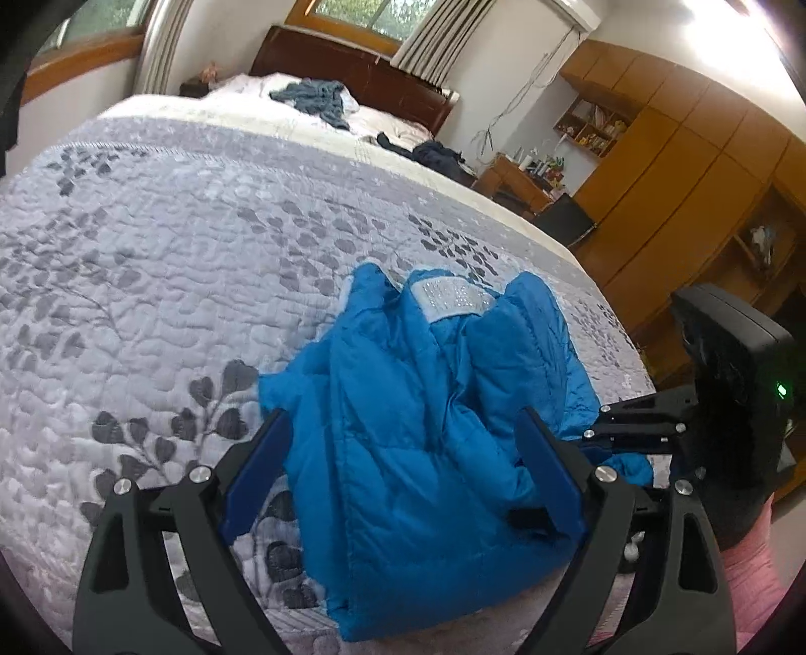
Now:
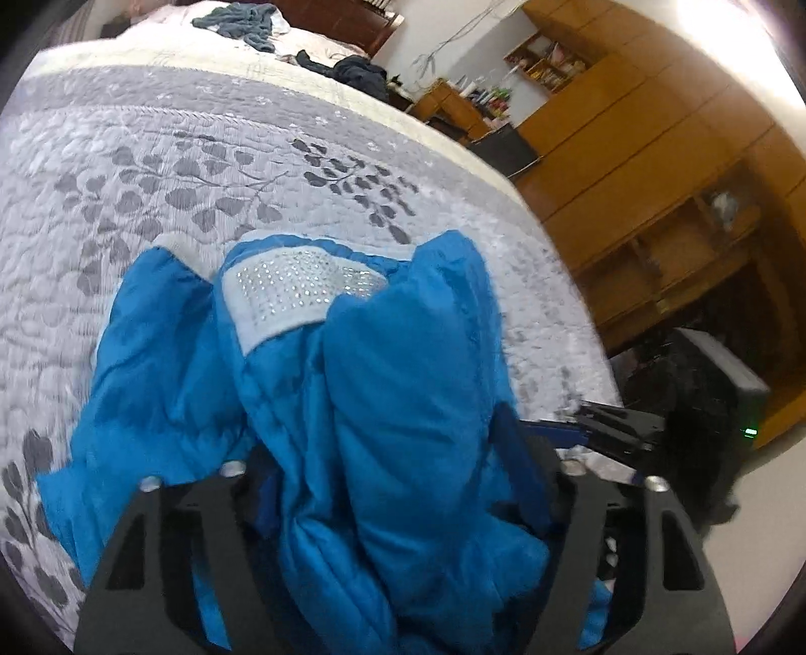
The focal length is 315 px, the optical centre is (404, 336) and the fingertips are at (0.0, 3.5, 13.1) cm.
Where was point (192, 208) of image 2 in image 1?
[354, 253]
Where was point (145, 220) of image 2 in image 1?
[323, 254]
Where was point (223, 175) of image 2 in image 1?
[369, 235]
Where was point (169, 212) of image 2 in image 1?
[339, 253]
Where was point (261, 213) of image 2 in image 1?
[399, 264]
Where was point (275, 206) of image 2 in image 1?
[407, 260]
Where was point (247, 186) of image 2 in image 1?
[386, 244]
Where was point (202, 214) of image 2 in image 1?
[362, 258]
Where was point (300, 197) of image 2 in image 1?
[422, 257]
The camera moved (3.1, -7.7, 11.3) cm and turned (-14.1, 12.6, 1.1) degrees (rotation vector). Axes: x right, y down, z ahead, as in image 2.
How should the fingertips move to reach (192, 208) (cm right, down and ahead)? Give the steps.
Match in image 1: (354, 253)
Lens distortion: too large to triangulate
Depth by eye ≈ 18.9 cm
Right of the camera ≈ -16.5 cm
Down from the camera ≈ -9.9 cm
From the fingertips = (right, down, depth) − fingertips = (-16.5, -9.9, 18.9) − (0.0, 3.5, 13.1) = (-16.5, -13.4, 5.8) cm
Between the fingers? no
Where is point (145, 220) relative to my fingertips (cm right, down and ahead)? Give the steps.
Match in image 1: (323, 254)
Lens distortion: too large to triangulate
Depth by eye ≈ 15.8 cm
Right of the camera ≈ -18.8 cm
Down from the camera ≈ -8.4 cm
From the fingertips = (right, down, depth) − fingertips = (-18.8, -8.4, 15.8) − (0.0, 3.5, 13.1) = (-18.8, -11.9, 2.7) cm
Between the fingers? no
